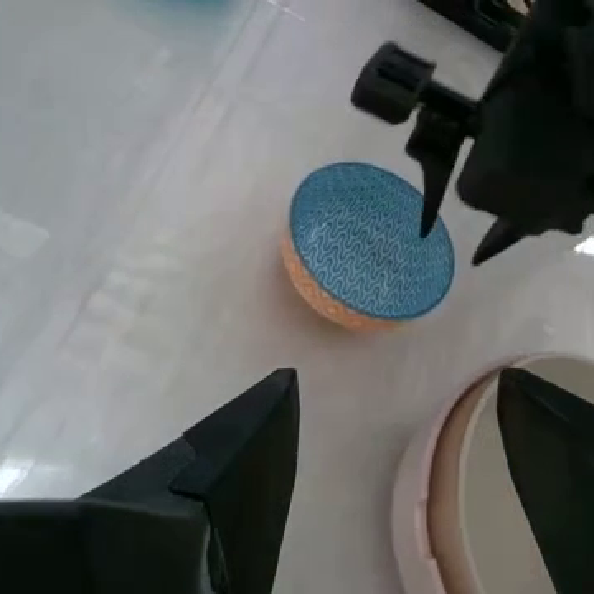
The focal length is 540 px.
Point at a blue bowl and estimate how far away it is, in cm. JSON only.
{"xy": [383, 271], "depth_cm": 35.7}
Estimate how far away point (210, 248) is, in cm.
36.9
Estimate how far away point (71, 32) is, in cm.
39.6
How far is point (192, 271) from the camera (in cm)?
35.5
